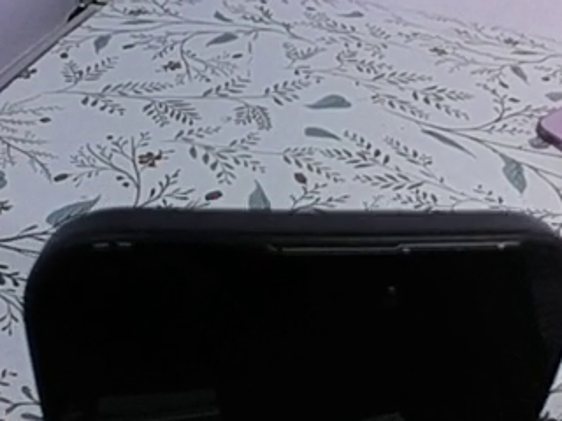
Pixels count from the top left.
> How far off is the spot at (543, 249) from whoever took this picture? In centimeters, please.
Its depth is about 6.9 cm.
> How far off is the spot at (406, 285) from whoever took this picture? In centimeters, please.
Its depth is about 6.7 cm.
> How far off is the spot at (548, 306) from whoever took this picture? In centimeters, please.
Its depth is about 7.3 cm.
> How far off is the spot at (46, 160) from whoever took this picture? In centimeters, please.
Its depth is about 32.2 cm.
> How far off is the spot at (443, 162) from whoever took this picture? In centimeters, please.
Its depth is about 35.5 cm.
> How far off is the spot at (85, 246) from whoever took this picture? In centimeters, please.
Its depth is about 6.2 cm.
